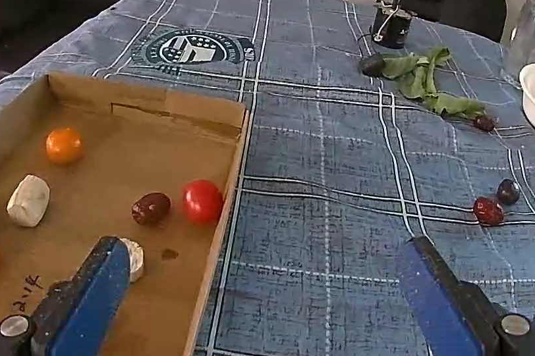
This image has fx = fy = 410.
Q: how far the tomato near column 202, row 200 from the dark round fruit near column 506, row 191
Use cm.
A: about 28.6 centimetres
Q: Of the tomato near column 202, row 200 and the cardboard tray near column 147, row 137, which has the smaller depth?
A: the tomato
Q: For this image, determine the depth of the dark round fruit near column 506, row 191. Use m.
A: about 0.342 metres
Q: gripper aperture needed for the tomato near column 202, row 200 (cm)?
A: about 2.8 centimetres
